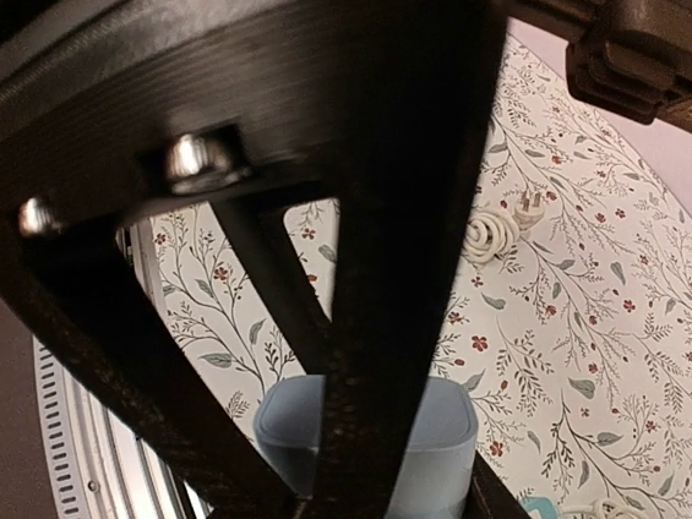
Which is the more faraway one, point (110,454) or point (169,288)?
Answer:
point (169,288)
How far back is point (469,382) relative to point (270,96), as seen by the camera, in inches? Leave out the unit.
Answer:
13.3
How far is point (579,241) from where the picture was taken, in inches? Leave out the unit.
Answer:
17.9
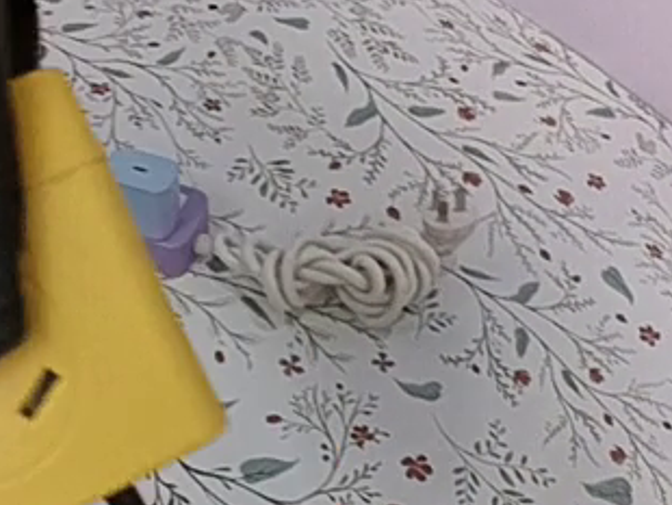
Which is the more faraway one, point (337,497) or point (239,187)?
Answer:
point (239,187)
How far back is point (556,55) relative to point (89,454), as seen by the camera, in inches? Leave out the unit.
Answer:
22.6
How far is point (384,224) from where the picture was taken, in inches? Leave out the unit.
Answer:
19.8
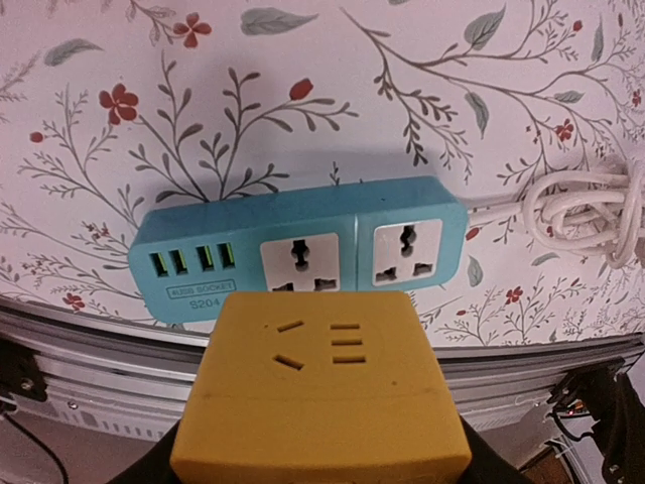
Which is the more faraway one, point (364,196) or point (481,440)?
Answer:
point (364,196)
How far back is point (38,391) relative to point (597,111), as seen by the camera, in inches? Leave out the unit.
Answer:
1.6
How far is point (230,146) from where the picture was taken, in inches? Leave out the unit.
Answer:
5.8
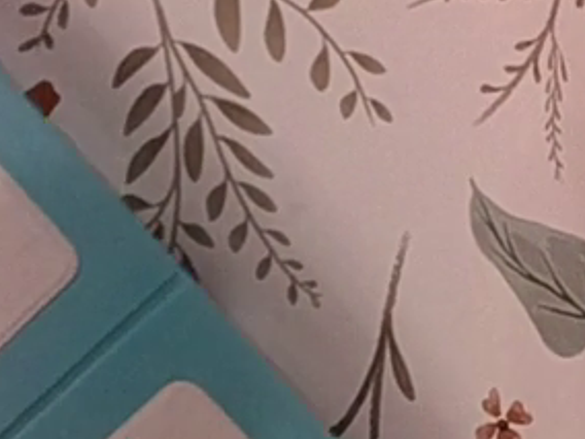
How far back is point (264,9) relative to point (25,145), as seen by the camera, in inches? Leave out the unit.
Answer:
1.5
How far is point (359,341) from where the picture was taken, in inches? Leave out the unit.
Answer:
4.3
